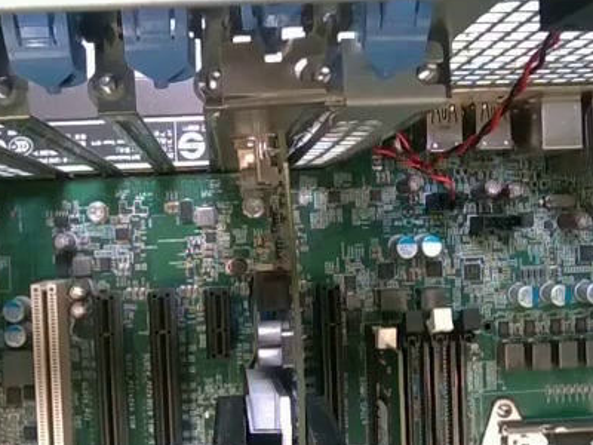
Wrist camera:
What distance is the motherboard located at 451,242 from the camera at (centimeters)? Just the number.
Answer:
23.0
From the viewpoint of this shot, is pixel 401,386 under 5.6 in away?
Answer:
No
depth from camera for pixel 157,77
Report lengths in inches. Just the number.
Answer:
4.0
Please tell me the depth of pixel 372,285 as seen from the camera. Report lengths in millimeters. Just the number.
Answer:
226
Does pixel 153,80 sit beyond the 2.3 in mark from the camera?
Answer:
Yes
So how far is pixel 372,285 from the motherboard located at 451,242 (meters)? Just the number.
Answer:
0.034
